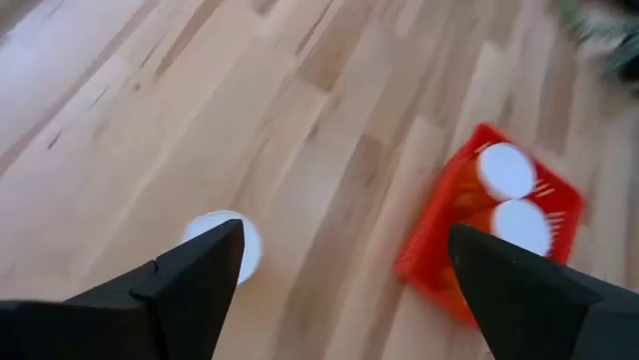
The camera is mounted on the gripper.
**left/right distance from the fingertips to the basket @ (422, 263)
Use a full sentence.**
The lateral move that lines the hand up with the basket is 6.0 cm to the right.

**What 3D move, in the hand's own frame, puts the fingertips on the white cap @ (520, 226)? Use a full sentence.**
The TCP reaches the white cap @ (520, 226) after a tool-frame translation of 13.5 cm to the right, 5.5 cm down and 11.4 cm forward.

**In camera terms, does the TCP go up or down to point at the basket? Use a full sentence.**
Aiming the end effector at the basket requires, in the camera image, a move down.

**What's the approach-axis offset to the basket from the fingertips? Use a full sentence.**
Projected onto the approach axis, the distance from the fingertips to the basket comes to 9.6 cm.

